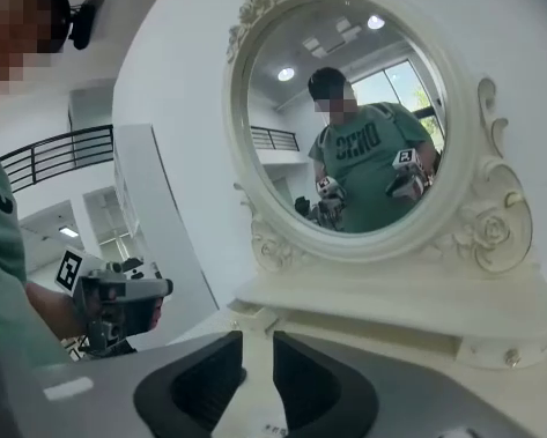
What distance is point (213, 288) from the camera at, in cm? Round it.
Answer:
96 centimetres
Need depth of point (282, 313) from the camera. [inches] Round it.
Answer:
16 inches
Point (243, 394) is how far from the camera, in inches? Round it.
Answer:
8 inches
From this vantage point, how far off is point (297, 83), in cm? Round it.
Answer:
35 centimetres
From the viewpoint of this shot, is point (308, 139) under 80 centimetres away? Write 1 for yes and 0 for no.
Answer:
1
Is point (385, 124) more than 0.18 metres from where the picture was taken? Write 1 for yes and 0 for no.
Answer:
1
